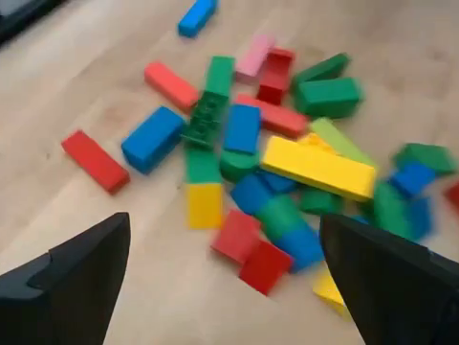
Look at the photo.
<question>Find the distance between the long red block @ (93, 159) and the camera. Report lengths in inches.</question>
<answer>12 in</answer>
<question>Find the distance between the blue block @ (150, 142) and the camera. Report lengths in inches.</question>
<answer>11 in</answer>
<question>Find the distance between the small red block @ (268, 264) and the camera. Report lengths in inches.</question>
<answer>10 in</answer>
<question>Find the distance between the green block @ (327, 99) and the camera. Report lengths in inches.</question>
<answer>12 in</answer>
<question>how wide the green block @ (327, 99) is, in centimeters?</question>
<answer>4 cm</answer>
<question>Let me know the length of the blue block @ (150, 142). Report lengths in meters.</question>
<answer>0.07 m</answer>
